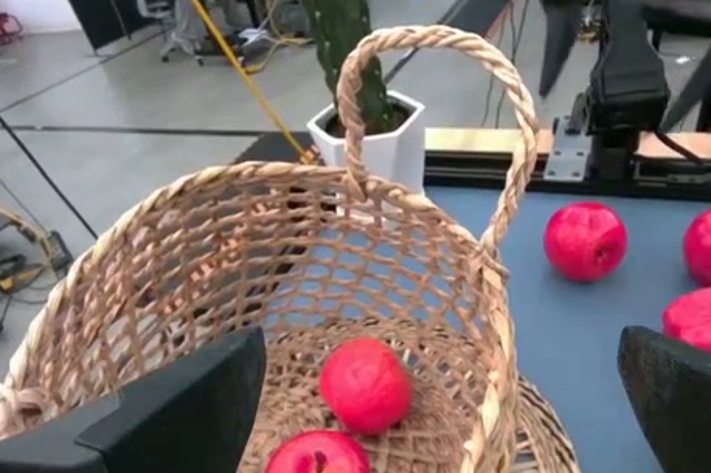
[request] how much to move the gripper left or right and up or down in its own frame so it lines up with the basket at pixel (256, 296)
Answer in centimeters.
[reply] left: 14.1 cm / down: 12.7 cm
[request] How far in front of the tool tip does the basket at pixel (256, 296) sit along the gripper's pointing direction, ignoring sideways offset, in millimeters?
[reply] 328 mm
